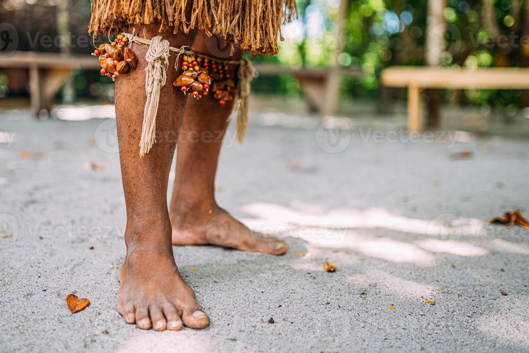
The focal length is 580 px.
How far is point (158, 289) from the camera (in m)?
1.12
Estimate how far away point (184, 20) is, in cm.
114.7
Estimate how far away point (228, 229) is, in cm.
146.4
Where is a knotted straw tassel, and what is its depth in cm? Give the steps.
Location: (153, 88)
Edges: (142, 156), (159, 36)
Size in pixels = √((159 − 142)² + (156 − 36)²) = 121 px
Physical size ≈ 24.0 cm
Distance = focal length × physical size ÷ size in pixels = 580 × 24.0 ÷ 121 = 115.0 cm
